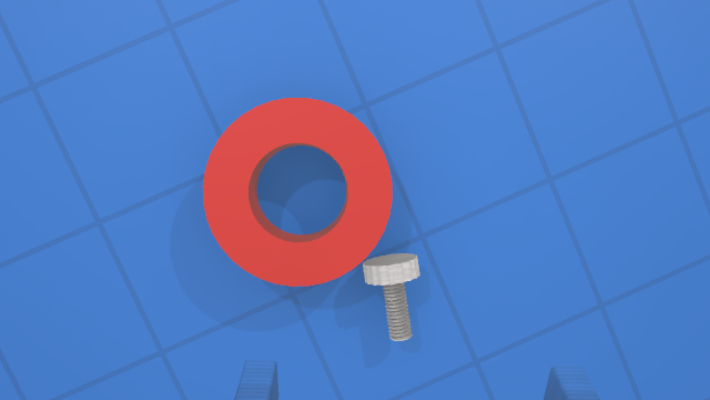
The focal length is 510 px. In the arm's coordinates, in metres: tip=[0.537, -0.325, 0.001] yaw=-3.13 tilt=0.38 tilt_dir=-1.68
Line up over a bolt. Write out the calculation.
Bolt: pixel (392, 278)
Going straight down, the gripper lands at: (392, 330)
Error right in the image ≈ -0.002 m
Error up in the image ≈ 0.020 m
Image right, in the arm's axes = (cos(yaw), sin(yaw)) = (cos(-3.13), sin(-3.13)) = (-1.000, -0.012)
Image up, in the arm's axes = (-sin(yaw), cos(yaw)) = (0.012, -1.000)
Move = error right × image right + error up × image up = -0.002 × (-1.000, -0.012) + 0.020 × (0.012, -1.000) = (0.002, -0.020) m
Goal = tip + move = (0.537, -0.325) + (0.002, -0.020) = (0.539, -0.345) m
Length of the move = √(0.002² + (-0.020)²) = 0.02010 m
Lined up before the move (within 0.02 m)? 0.02010 ≥ 0.02, so no
